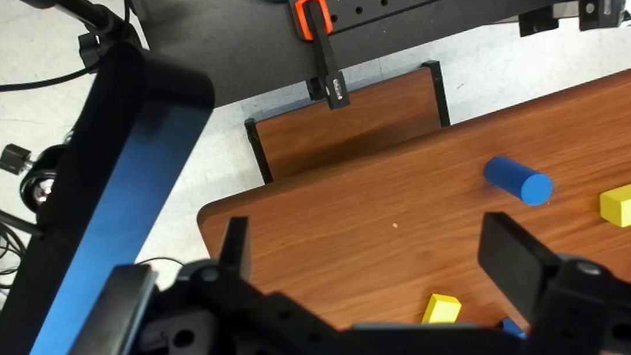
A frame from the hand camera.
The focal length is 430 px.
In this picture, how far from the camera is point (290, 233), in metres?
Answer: 0.439 metres
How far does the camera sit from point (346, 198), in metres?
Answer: 0.442 metres
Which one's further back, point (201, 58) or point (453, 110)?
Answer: Point (453, 110)
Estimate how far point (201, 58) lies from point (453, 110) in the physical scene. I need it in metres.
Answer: 1.032 metres
